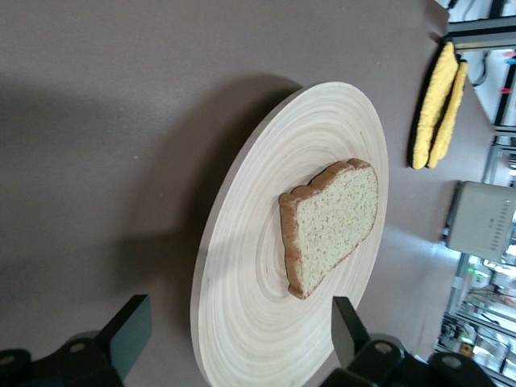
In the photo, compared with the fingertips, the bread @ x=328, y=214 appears higher.
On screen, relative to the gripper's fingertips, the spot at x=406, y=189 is higher.
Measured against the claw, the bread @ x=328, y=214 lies right.
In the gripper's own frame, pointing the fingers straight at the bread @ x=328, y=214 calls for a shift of 7.9 centimetres right and 3.1 centimetres up.
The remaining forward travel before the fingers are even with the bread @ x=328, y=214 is 15.6 centimetres.
